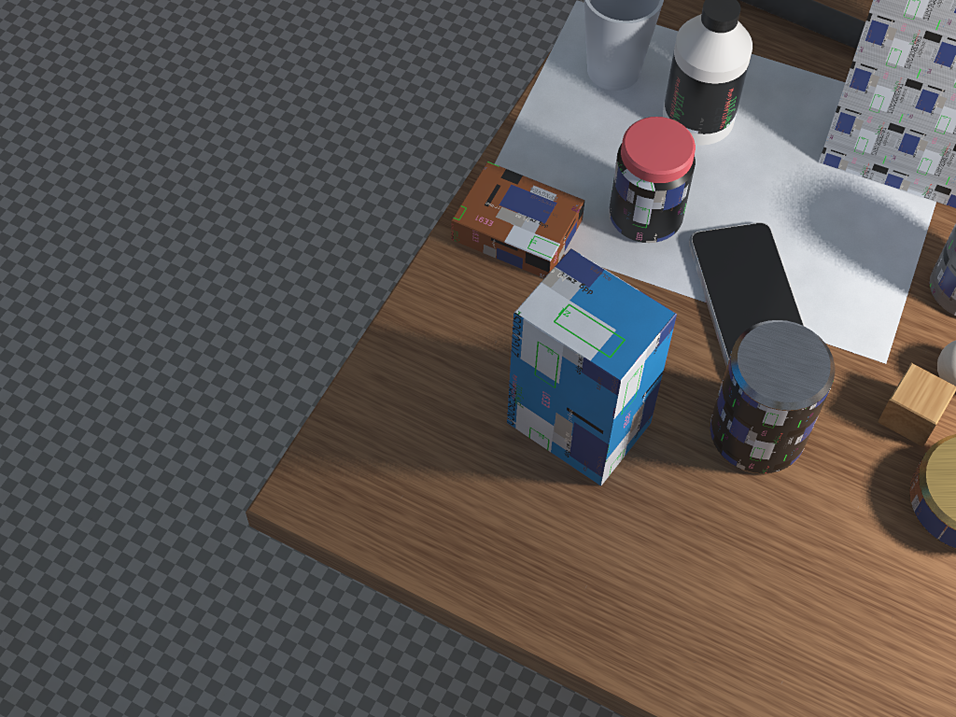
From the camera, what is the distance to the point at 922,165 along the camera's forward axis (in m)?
1.25

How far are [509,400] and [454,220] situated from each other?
0.18 meters

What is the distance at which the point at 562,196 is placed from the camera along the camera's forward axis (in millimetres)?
1237

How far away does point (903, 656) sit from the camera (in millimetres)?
1073

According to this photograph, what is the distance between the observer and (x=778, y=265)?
1230mm

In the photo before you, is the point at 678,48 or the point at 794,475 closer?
the point at 794,475

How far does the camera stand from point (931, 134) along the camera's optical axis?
1212 mm

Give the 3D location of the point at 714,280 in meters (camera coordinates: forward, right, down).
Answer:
(1.222, 0.192, -0.063)

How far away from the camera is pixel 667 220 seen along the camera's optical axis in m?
1.22

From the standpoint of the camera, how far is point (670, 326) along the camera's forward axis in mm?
1031

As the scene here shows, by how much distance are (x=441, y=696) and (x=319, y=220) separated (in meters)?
0.70

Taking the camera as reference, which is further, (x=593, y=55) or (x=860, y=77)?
(x=593, y=55)

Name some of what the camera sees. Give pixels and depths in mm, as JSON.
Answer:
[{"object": "block", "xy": [917, 404], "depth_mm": 1132}, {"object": "can", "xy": [771, 396], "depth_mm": 1053}]

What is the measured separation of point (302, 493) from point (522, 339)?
0.22m

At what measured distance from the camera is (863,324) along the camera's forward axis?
3.978 feet

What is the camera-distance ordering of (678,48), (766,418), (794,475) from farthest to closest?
(678,48) → (794,475) → (766,418)

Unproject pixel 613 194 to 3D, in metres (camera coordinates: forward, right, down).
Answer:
(1.227, 0.111, -0.133)

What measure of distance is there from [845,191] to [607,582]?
0.41 m
